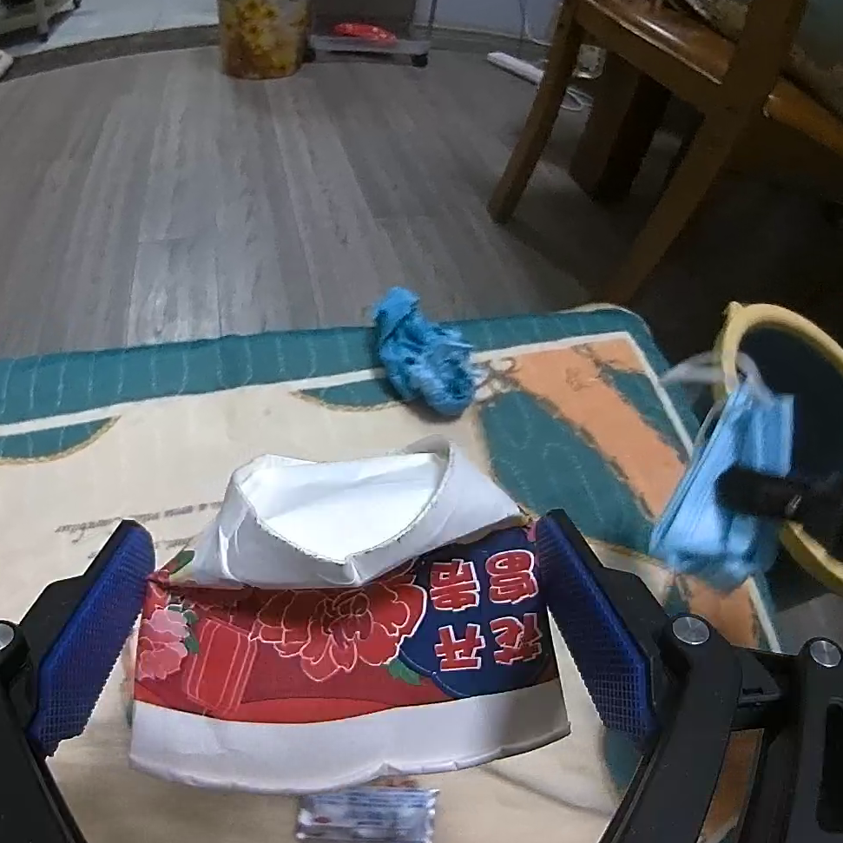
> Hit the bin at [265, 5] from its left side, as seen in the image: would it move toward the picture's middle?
yes
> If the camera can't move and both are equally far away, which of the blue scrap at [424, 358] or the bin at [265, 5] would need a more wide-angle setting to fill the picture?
the bin
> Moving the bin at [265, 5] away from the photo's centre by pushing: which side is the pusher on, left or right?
right
